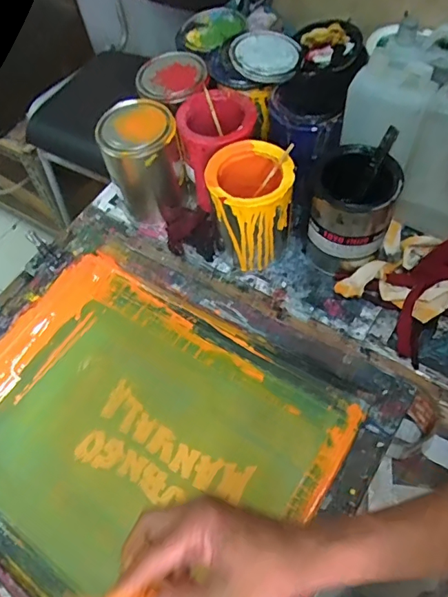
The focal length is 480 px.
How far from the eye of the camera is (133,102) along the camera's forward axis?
0.649m

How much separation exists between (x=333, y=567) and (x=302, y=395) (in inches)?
9.23

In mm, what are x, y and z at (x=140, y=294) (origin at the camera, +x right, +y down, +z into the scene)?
(-114, -6, 659)

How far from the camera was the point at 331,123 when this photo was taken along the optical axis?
62.0 cm

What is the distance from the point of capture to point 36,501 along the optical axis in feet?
1.782

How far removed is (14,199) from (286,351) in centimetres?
133.5

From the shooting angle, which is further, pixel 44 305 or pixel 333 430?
pixel 44 305

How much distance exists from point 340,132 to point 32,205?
1.201 metres

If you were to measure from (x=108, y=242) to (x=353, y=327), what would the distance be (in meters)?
0.355

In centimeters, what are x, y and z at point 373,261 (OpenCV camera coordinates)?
(19.9, -4.9, 63.8)

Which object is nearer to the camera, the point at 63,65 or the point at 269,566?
the point at 269,566

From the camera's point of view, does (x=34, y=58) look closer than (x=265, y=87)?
No

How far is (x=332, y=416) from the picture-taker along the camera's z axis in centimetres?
53.0

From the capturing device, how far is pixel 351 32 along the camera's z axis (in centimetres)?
64.6

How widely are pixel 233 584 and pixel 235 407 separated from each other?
248 millimetres

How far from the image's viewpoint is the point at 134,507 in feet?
1.728

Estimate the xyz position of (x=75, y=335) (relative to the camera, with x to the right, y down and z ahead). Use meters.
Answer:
(-0.195, 0.048, 0.627)

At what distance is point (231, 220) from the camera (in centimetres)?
59.4

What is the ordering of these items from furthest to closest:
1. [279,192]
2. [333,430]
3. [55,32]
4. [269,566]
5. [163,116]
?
[55,32] > [163,116] > [279,192] > [333,430] > [269,566]

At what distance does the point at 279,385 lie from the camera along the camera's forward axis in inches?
21.94

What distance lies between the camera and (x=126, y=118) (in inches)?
25.40

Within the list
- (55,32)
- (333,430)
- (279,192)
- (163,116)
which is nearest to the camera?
(333,430)

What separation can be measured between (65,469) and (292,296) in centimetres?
35.9
